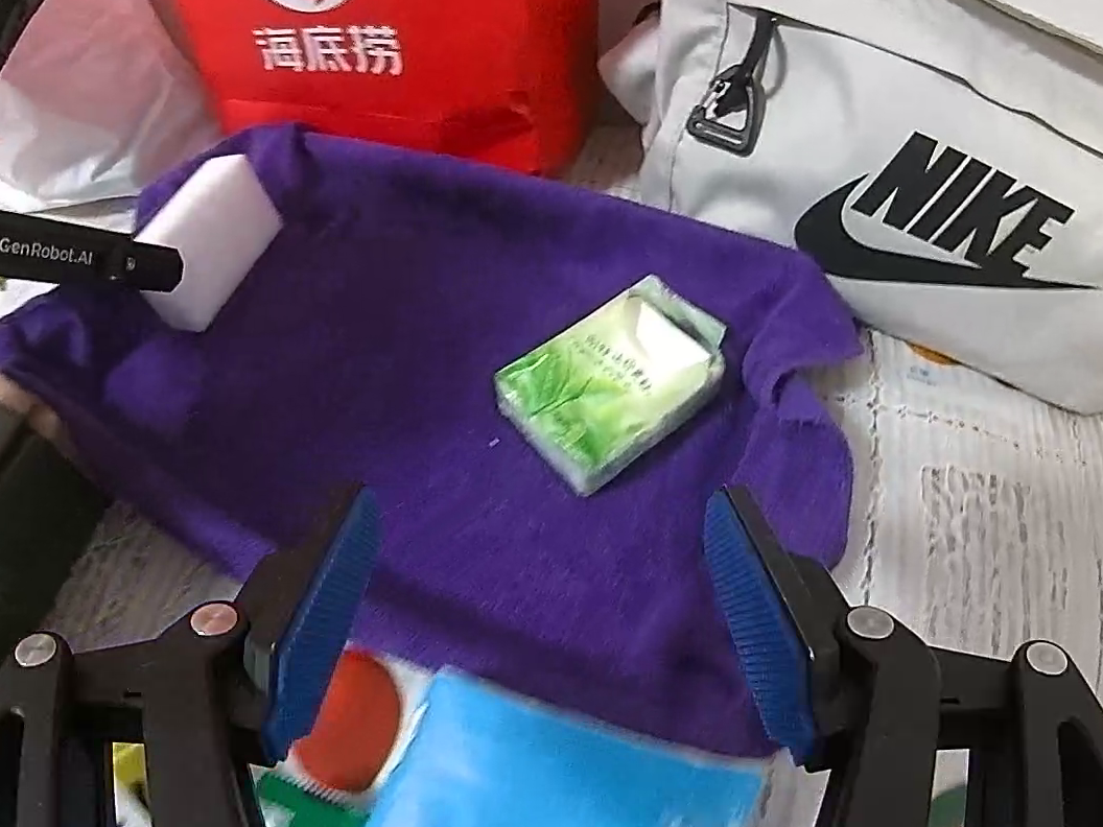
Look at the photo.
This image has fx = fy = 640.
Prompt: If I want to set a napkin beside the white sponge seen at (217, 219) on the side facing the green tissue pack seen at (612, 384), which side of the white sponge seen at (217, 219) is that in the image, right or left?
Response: Right

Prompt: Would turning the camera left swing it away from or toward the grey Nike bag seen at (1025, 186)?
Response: Away from

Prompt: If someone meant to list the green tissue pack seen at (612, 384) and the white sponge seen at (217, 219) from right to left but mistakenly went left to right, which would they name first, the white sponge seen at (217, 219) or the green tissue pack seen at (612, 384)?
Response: The white sponge

